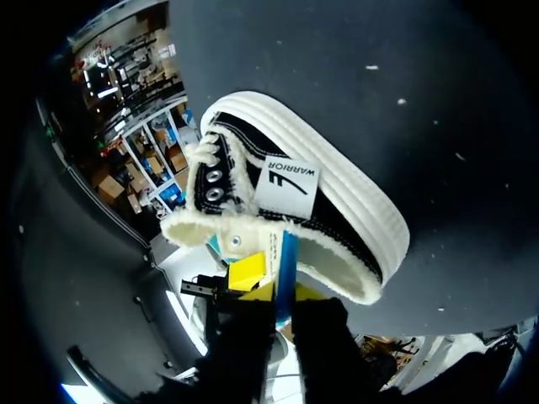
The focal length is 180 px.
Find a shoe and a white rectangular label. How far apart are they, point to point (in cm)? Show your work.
Shoe: at (354, 239), depth ≈ 9.1 cm
White rectangular label: at (287, 185), depth ≈ 10.2 cm
Gap in the image plane ≈ 4.8 cm
Depth gap = 10.2 - 9.1 = 1.1 cm
Total distance = √(gap in the image plane² + depth gap²) = √(4.8² + 1.1²) = 4.9 cm
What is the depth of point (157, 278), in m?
3.48
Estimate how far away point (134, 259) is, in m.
3.11
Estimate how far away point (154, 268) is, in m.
3.59
